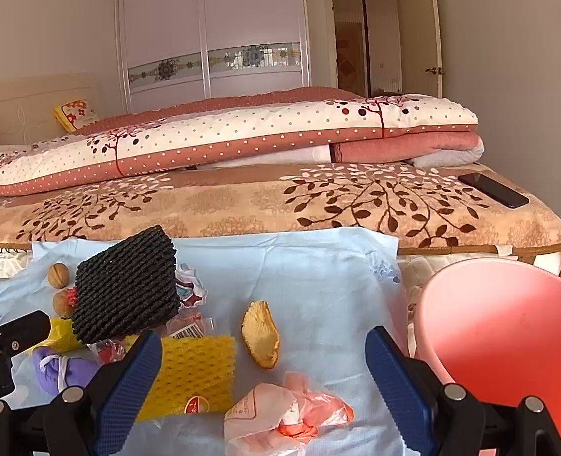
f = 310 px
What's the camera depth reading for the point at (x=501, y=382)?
10.7 inches.
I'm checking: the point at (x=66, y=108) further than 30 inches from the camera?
Yes.
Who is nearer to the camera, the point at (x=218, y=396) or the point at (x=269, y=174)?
The point at (x=218, y=396).
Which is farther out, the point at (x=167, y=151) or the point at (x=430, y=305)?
The point at (x=167, y=151).
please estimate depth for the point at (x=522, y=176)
51.3 inches.
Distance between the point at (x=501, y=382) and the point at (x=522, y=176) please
61.9 inches.
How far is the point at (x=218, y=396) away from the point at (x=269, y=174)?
18.3 inches.
